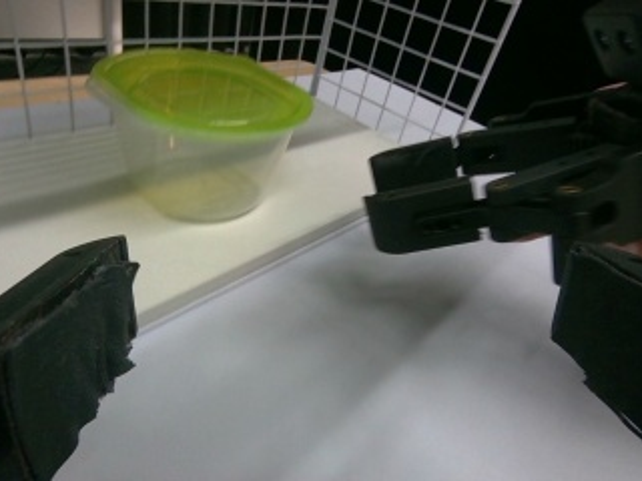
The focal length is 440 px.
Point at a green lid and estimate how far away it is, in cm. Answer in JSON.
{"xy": [203, 93], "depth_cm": 25.0}
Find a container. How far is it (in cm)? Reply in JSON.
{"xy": [191, 179], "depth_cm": 21.1}
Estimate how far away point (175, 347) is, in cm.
18.6
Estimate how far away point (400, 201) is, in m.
0.160
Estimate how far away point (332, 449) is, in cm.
16.5
